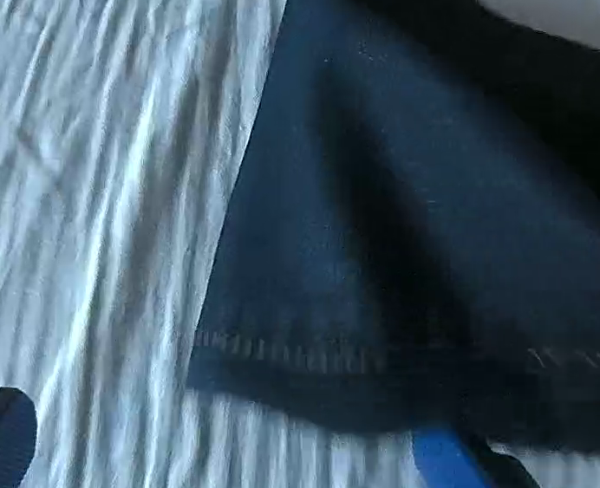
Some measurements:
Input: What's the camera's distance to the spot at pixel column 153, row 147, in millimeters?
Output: 171 mm
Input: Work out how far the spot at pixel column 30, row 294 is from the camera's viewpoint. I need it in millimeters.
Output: 153 mm
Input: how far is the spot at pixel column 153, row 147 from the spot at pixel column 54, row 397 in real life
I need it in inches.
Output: 3.4 in
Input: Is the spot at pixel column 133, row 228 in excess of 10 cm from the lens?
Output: yes
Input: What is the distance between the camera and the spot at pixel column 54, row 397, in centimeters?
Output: 14.0 cm
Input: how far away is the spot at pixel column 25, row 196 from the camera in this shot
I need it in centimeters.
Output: 16.6 cm
